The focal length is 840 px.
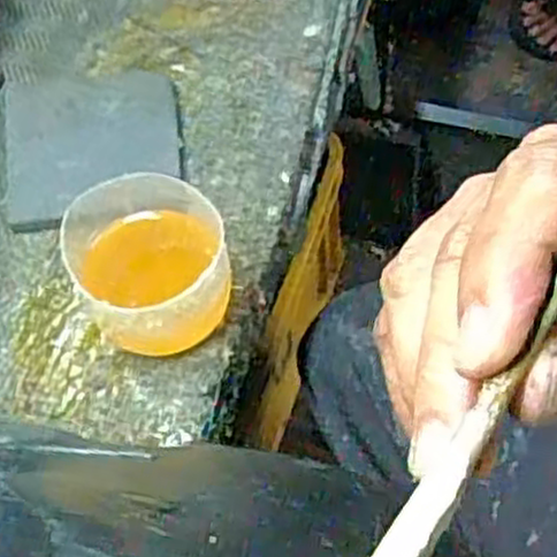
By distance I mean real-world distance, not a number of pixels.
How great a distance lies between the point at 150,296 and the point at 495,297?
14.74 inches

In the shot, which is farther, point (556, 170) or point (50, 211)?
point (50, 211)

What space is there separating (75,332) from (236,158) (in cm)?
16.3

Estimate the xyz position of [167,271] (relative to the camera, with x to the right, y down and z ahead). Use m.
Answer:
(-0.067, -0.004, 0.515)

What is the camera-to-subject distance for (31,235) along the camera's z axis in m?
0.575

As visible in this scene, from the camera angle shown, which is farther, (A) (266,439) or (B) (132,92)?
(B) (132,92)

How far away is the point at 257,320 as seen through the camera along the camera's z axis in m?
0.547

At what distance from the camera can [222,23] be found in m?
0.651

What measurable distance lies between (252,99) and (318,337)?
182mm

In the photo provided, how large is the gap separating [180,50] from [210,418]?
0.940 feet

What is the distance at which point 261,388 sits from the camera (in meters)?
0.532

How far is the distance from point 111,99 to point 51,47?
9.1 cm

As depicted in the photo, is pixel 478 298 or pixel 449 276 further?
pixel 449 276

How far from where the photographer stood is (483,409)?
153mm

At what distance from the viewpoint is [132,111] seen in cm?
60.2

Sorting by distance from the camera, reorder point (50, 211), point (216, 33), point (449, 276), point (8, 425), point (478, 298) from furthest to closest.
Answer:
point (216, 33) → point (50, 211) → point (8, 425) → point (449, 276) → point (478, 298)

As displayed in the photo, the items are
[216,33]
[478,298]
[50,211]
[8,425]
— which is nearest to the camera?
[478,298]

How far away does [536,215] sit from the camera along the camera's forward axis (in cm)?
16.0

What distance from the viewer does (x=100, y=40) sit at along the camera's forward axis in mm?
653

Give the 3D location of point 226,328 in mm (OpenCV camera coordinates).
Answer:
(-33, 32, 535)

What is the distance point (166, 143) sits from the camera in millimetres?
596

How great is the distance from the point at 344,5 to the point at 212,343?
11.97 inches

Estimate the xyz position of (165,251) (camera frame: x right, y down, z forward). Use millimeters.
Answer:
(-69, -16, 517)
